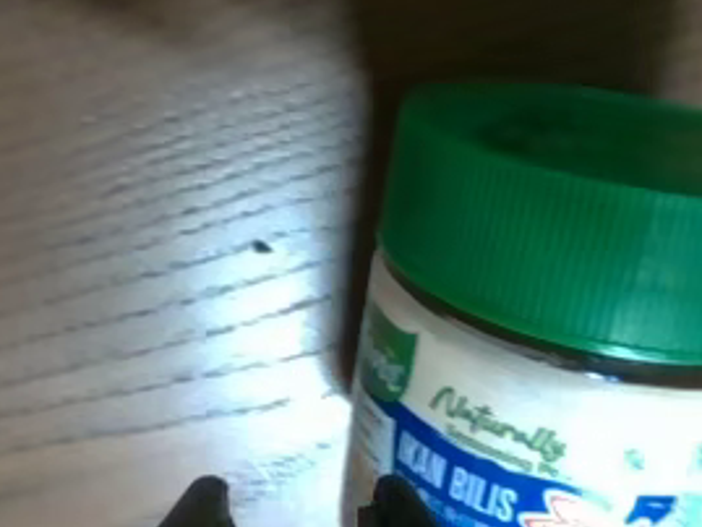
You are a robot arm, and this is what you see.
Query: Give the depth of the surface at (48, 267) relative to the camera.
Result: 0.164 meters
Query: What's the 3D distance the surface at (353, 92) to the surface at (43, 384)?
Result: 0.088 meters
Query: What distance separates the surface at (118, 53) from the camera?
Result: 0.149 meters
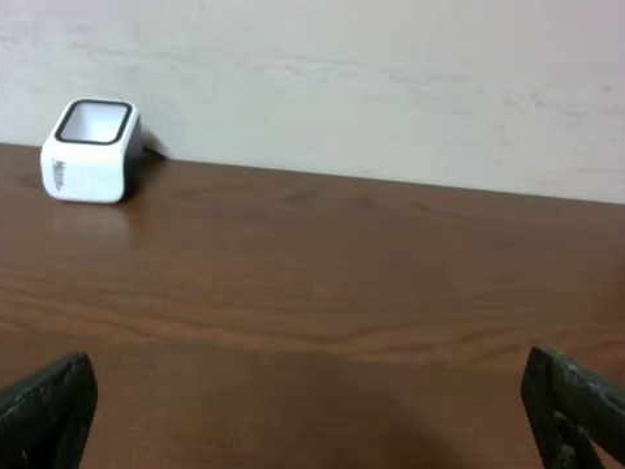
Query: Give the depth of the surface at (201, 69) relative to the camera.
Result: 0.542 meters
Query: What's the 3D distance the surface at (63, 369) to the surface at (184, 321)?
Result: 0.258 meters
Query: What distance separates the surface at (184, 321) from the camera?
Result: 0.333 meters
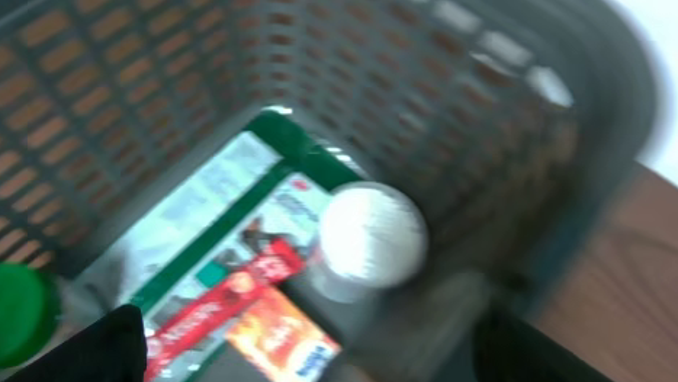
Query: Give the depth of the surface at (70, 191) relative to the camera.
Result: 0.352 meters
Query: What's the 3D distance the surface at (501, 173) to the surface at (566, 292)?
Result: 0.216 meters
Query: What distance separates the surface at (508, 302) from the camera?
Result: 0.182 meters
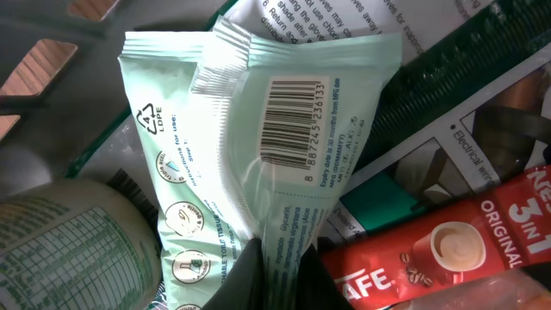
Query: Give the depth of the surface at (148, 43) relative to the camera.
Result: 0.095 meters
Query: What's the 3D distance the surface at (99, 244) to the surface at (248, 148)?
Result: 0.060 meters
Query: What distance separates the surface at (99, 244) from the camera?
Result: 0.093 meters
